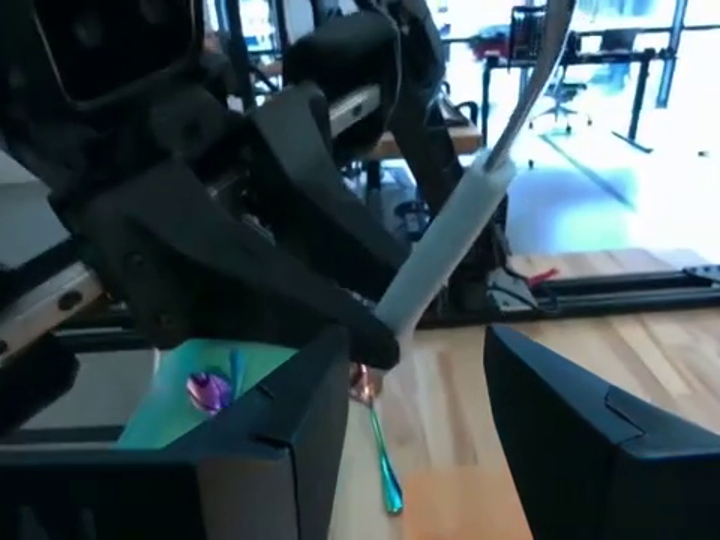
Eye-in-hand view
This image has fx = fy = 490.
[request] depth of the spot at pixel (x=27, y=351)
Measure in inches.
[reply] 5.6 in.
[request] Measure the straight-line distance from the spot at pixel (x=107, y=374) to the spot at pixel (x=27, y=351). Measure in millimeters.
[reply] 515 mm.
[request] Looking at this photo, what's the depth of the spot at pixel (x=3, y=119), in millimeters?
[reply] 154 mm.
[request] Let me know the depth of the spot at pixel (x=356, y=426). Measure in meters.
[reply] 0.500 m.
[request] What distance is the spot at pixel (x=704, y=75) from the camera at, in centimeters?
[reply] 379.1 cm.
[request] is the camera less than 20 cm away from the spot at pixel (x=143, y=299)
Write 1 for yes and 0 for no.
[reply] 1
